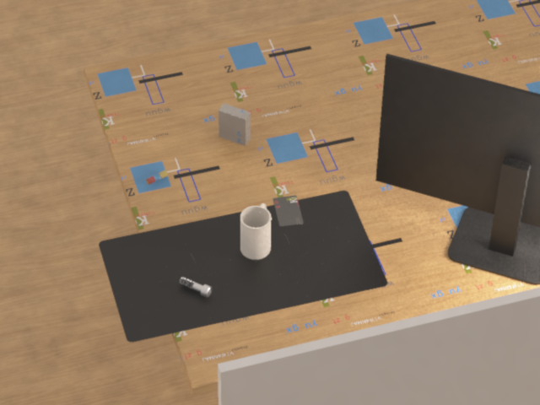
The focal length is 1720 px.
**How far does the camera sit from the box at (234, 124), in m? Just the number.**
3.9

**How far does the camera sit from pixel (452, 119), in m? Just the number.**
3.5

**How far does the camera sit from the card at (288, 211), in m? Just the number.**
3.8

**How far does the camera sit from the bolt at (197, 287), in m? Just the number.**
3.7

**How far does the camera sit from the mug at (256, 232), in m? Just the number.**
3.7

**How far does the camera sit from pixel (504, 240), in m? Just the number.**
3.7

